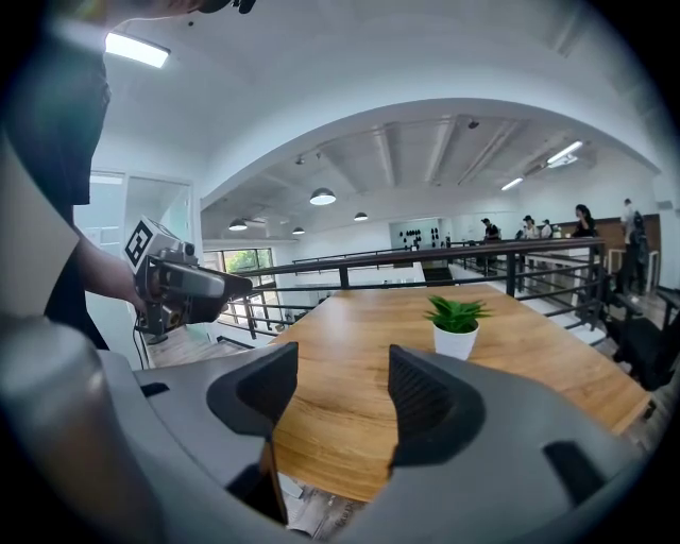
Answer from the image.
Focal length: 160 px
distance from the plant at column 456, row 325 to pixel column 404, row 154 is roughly 481.2 cm
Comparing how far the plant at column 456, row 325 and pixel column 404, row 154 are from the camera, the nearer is the plant at column 456, row 325.
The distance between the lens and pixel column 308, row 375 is 34.8 cm.
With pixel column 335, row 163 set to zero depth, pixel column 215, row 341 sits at -180.6 cm.
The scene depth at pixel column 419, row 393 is 6.0 cm.
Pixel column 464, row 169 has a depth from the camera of 381.0 cm.
